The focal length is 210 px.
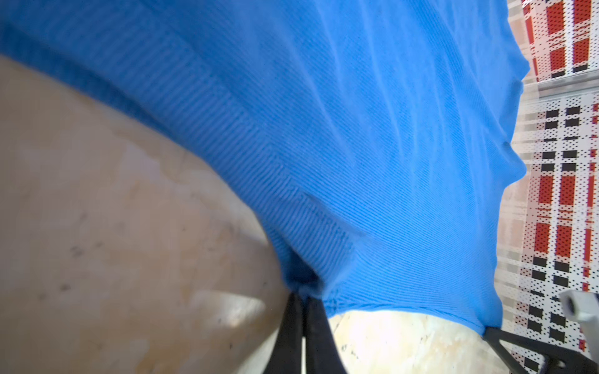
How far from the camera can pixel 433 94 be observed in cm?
15.8

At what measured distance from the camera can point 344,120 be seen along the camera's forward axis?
0.330ft

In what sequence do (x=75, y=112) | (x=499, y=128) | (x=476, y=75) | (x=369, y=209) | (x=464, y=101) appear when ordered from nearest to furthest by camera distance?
(x=75, y=112), (x=369, y=209), (x=464, y=101), (x=476, y=75), (x=499, y=128)

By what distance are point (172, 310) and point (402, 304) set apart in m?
0.146

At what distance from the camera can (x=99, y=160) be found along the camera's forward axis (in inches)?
2.24

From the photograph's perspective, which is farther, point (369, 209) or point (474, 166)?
point (474, 166)

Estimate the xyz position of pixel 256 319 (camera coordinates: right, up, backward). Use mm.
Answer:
(-19, -52, -88)

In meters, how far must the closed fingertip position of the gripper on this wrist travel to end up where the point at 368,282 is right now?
0.050

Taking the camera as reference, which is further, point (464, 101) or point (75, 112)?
point (464, 101)

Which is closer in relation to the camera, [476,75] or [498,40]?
[476,75]

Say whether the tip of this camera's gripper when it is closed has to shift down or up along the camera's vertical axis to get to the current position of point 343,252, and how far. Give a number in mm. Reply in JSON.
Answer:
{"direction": "up", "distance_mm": 23}

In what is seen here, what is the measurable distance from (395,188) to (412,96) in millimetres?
60

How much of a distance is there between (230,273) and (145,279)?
2.6cm

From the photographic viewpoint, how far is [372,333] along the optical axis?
0.453ft

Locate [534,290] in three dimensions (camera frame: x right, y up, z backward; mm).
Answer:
(568, -241, -514)

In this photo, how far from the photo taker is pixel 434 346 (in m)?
0.202

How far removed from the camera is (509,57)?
11.76 inches

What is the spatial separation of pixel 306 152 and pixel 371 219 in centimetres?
5.6

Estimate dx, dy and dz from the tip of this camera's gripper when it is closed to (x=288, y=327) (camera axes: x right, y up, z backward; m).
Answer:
(-0.004, 0.006, 0.023)

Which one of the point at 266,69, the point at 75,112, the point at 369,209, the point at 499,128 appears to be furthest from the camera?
the point at 499,128

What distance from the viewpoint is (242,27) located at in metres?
0.071

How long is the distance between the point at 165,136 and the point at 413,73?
5.89 inches

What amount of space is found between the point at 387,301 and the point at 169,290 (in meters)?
0.129

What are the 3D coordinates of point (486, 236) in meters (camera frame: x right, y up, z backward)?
(0.229, -0.060, -0.262)

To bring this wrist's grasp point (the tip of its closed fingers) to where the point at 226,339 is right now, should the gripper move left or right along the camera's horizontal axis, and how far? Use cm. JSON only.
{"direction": "left", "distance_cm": 2.9}

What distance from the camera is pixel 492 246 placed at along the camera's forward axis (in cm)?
28.1

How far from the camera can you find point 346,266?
3.81 inches
